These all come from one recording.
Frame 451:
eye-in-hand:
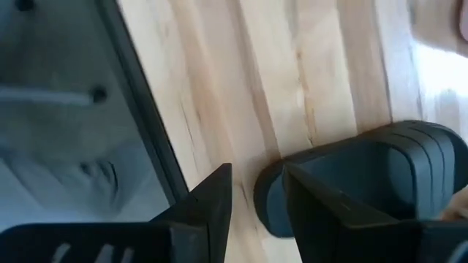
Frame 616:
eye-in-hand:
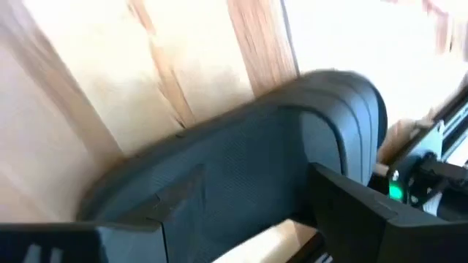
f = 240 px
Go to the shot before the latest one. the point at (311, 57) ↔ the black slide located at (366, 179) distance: 138 mm.
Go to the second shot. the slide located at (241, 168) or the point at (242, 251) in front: The slide located at (241, 168).
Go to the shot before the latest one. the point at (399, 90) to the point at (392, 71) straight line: 23 mm.
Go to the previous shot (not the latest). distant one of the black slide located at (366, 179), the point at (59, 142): The point at (59, 142).
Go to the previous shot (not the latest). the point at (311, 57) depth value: 225 mm.
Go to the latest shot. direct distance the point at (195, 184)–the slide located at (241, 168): 53 mm.
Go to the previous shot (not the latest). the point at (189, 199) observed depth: 70 mm.
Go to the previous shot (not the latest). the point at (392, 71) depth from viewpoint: 245 mm.
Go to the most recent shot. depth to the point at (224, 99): 151 mm.
